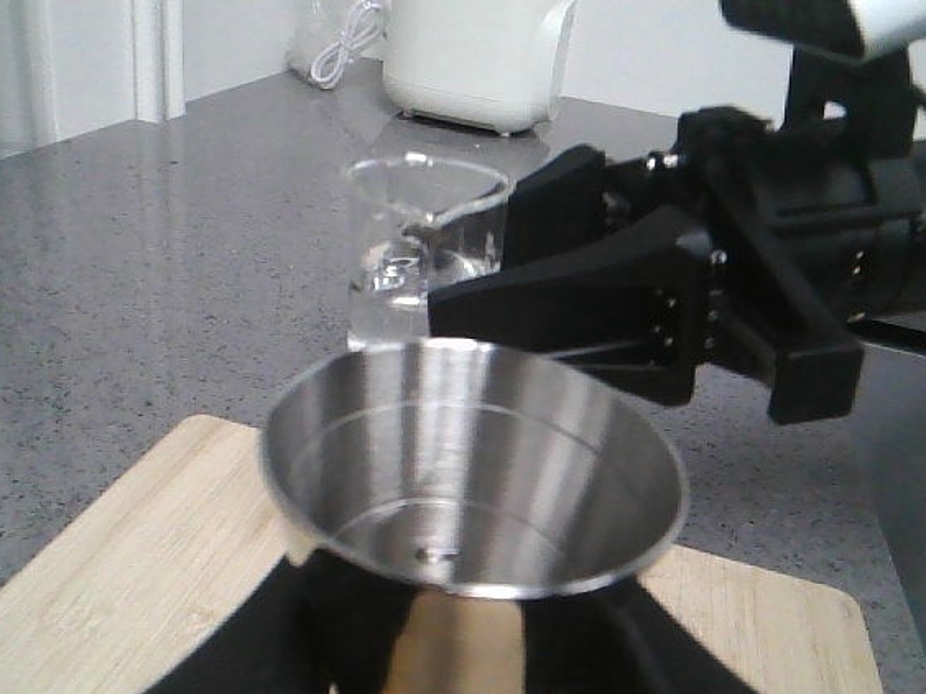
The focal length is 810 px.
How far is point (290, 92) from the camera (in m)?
1.01
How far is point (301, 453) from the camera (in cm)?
10.2
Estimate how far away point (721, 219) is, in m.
0.23
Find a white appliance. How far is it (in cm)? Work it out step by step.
Pixel: (474, 58)
Edge pixels: (384, 68), (563, 68)
Apparent size = 563 - 384 = 179 px
Actual size ≈ 21.2 cm
Depth = focal length · actual size / apparent size = 810 · 21.2 / 179 = 95.9 cm
